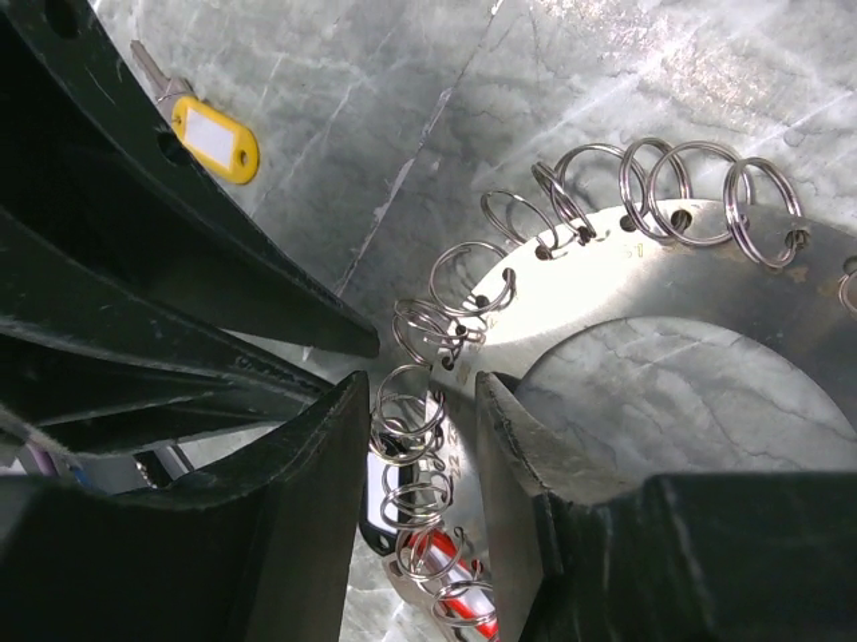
right of the claw: the yellow-tagged key at pixel (212, 139)?
No.
Distance the end effector must still advance to come level with the yellow-tagged key at pixel (212, 139), in centimetres?
9.9 centimeters.
